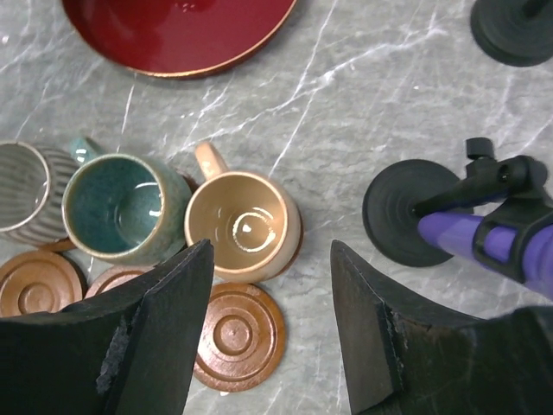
Q: Left/right offset of the grey ribbed cup located at (35, 172) with respect to the end effector? [cm]
A: left by 26.3
Q: How far ahead along the tool axis is the red plate located at (158, 38) from the TCP? [cm] Leave out the unit.
A: 33.7
Q: How far is the red plate located at (158, 38) displaced sideways from the gripper fingers? [cm]
A: left by 14.9
Q: How far away does the grey ribbed cup located at (35, 172) sit from the point where this was shot? [cm] Leave out the unit.
A: 36.3
Q: is the beige cup located at (243, 211) more right than the gripper fingers
Yes or no?
A: No.
